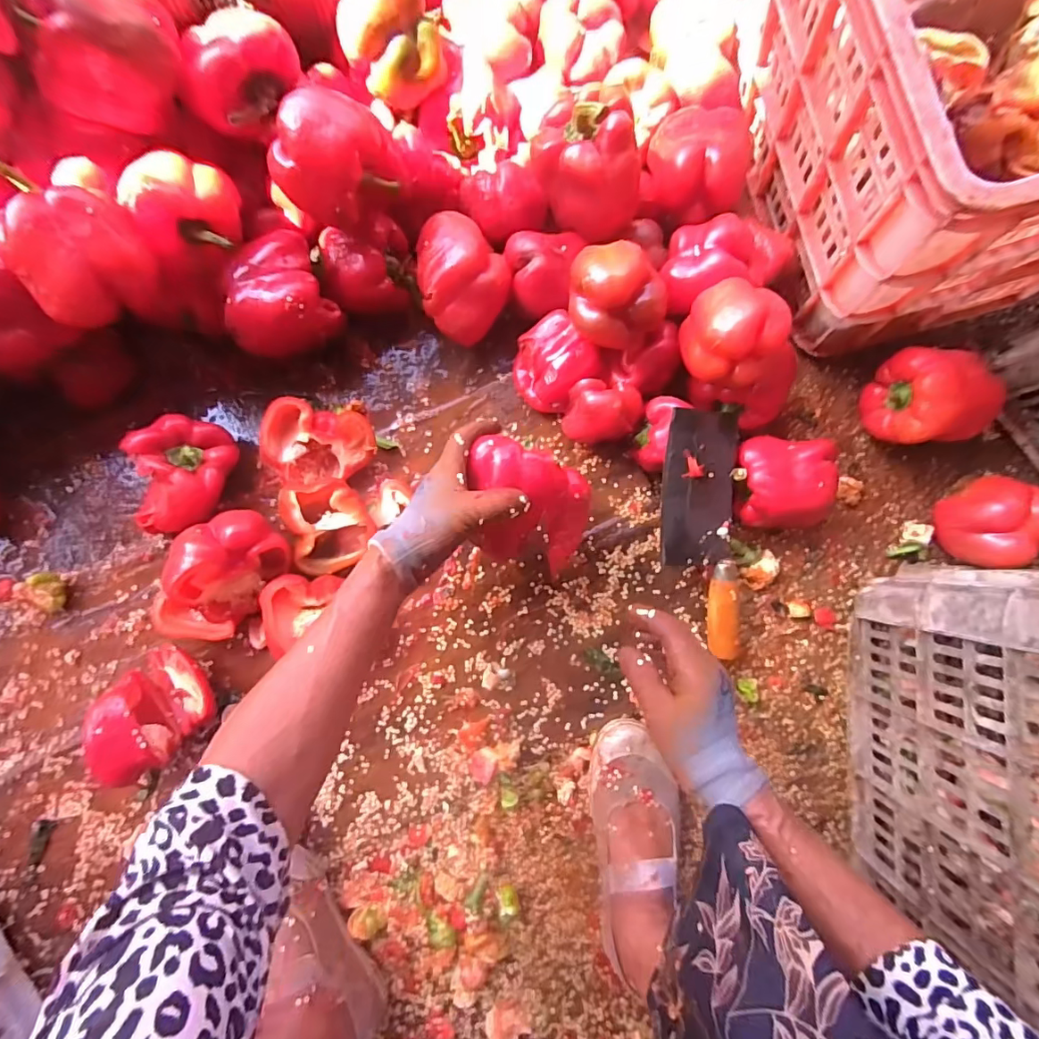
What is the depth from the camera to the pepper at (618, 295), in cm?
45.9
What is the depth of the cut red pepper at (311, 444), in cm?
50.9
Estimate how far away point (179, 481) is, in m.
0.46
